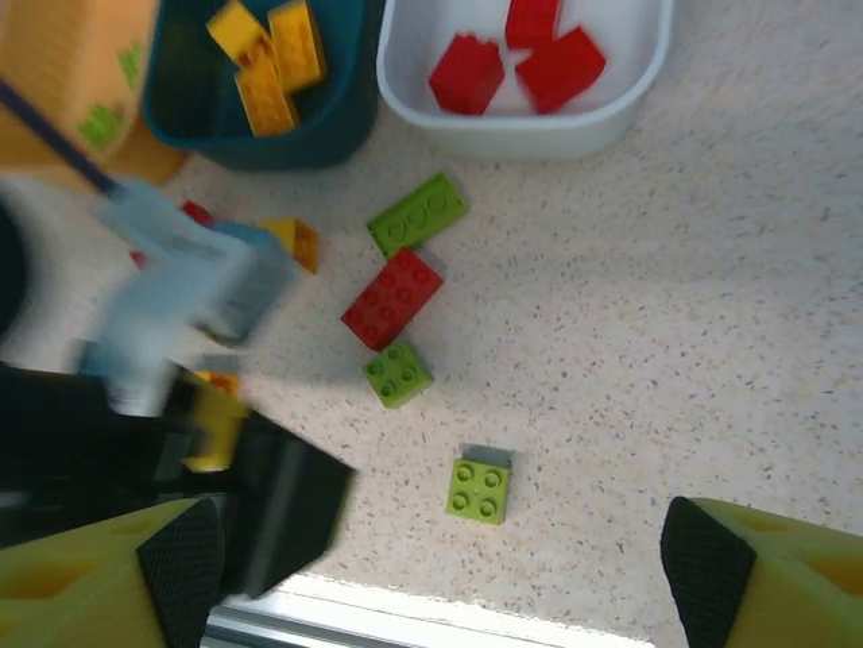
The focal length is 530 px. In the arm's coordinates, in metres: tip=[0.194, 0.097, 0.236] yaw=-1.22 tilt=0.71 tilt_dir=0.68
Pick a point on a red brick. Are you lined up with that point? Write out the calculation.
Red brick: pixel (391, 299)
Where the gripper would land if it went straight down: (545, 465)
Error right in the image ~ -0.089 m
Error up in the image ~ 0.104 m
Image right, in the arm's axes = (cos(yaw), sin(yaw)) = (cos(-1.22), sin(-1.22)) = (0.344, -0.939)
Image up, in the arm's axes = (-sin(yaw), cos(yaw)) = (0.939, 0.344)
Move = error right * image right + error up * image up = -0.089 * (0.344, -0.939) + 0.104 * (0.939, 0.344) = (0.067, 0.119) m
Target = tip + move = (0.194, 0.097) + (0.067, 0.119) = (0.261, 0.216) m
Length of the move = sqrt(0.067**2 + 0.119**2) = 0.137 m
Lined up (within 0.02 m)? 0.137 >= 0.02, so no
